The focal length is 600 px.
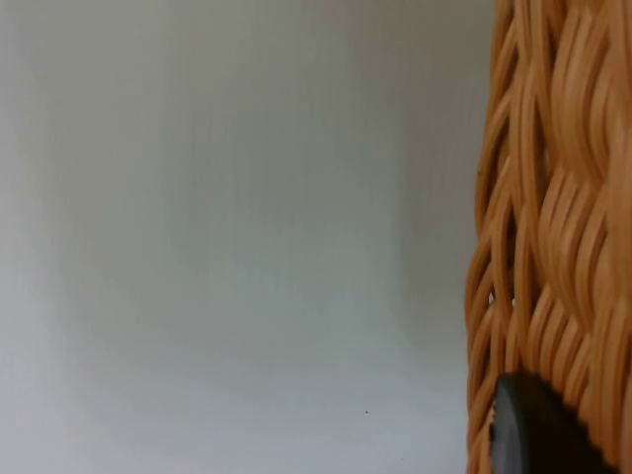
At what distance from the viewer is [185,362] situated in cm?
22.8

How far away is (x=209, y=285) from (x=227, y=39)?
88mm

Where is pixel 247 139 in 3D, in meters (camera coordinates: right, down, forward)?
(-0.027, -0.040, 0.222)

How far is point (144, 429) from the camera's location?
22.6 cm

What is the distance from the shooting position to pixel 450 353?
28.7cm

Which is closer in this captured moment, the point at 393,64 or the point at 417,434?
the point at 393,64

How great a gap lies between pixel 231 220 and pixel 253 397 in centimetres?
7.3

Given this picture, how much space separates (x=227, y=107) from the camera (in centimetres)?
21.7

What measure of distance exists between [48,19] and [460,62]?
159 mm

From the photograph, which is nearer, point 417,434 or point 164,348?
point 164,348

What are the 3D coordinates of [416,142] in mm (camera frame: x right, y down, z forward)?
(41, -44, 256)

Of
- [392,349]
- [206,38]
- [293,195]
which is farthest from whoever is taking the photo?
[392,349]

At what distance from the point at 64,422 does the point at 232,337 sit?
0.212 ft

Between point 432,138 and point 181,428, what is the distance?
0.156 metres

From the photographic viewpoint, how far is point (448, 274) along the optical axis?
278mm

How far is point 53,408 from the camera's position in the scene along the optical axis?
210 mm

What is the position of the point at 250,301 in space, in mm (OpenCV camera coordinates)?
(-27, 21, 235)

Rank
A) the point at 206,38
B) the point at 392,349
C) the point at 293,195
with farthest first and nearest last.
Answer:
the point at 392,349
the point at 293,195
the point at 206,38

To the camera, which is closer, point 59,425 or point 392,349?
point 59,425

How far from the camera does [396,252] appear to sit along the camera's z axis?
10.32 inches

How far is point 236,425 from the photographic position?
243 mm

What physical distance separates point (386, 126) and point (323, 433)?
5.24 inches

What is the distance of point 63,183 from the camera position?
19.8cm
